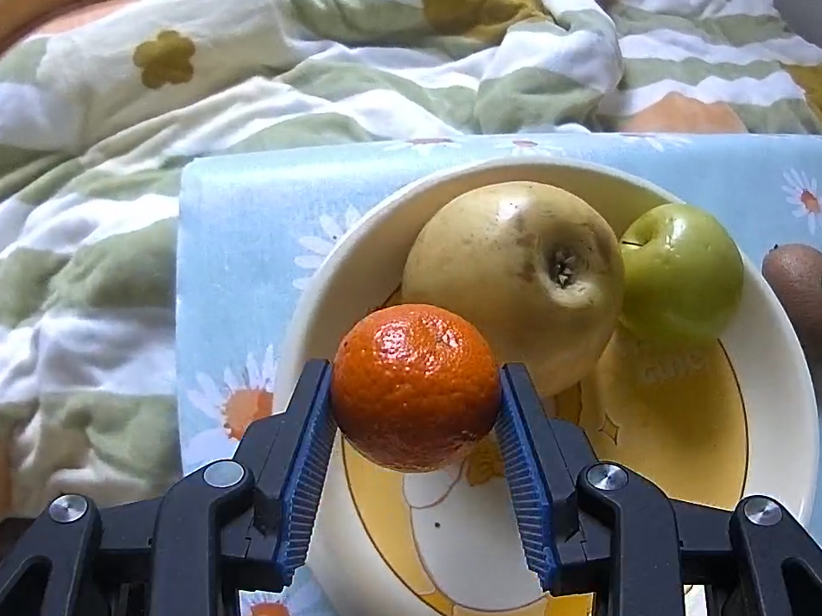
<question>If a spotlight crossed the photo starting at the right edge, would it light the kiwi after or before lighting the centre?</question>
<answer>Before.</answer>
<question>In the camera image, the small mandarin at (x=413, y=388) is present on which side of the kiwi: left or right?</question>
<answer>Left.</answer>
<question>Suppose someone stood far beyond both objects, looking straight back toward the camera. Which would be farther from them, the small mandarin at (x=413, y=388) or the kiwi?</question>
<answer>The small mandarin.</answer>
